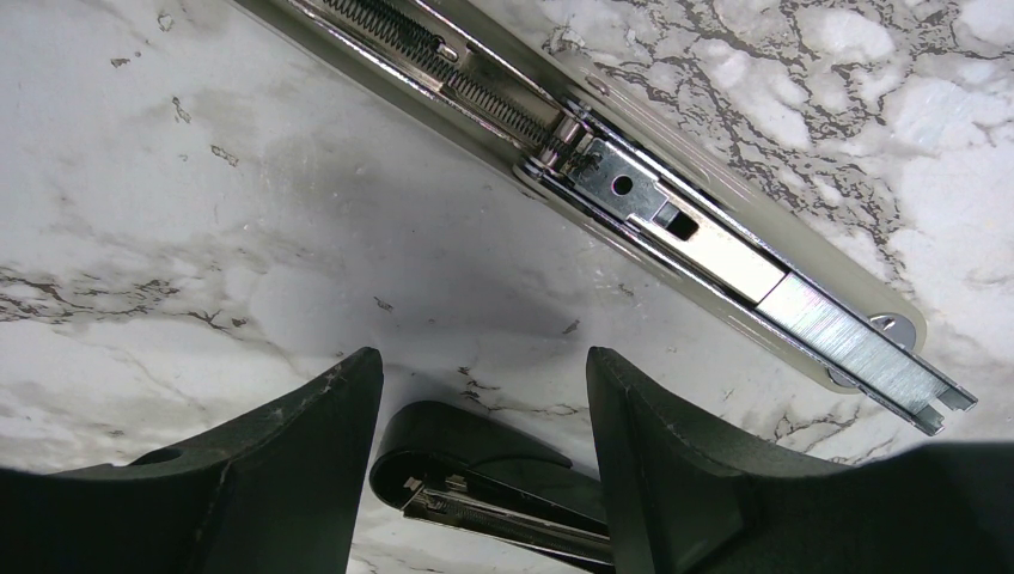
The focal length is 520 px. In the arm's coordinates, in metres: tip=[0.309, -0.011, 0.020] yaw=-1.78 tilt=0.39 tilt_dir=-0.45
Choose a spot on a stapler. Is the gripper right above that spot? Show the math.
Stapler: pixel (537, 114)
Going straight down, the gripper lands at: (484, 342)
Gap right in the picture ≈ 0.010 m
Gap up in the picture ≈ 0.070 m
Picture right, in the arm's axes = (cos(yaw), sin(yaw)) = (cos(-1.78), sin(-1.78)) = (-0.208, -0.978)
Picture up, in the arm's axes = (-sin(yaw), cos(yaw)) = (0.978, -0.208)
Move = gap right · picture right + gap up · picture up = 0.010 · (-0.208, -0.978) + 0.070 · (0.978, -0.208) = (0.066, -0.024) m
Target = tip + move = (0.309, -0.011) + (0.066, -0.024) = (0.375, -0.035) m
Distance to move = √(0.066² + (-0.024)²) = 0.070 m
Lined up (within 0.02 m)? 0.070 ≥ 0.02, so no
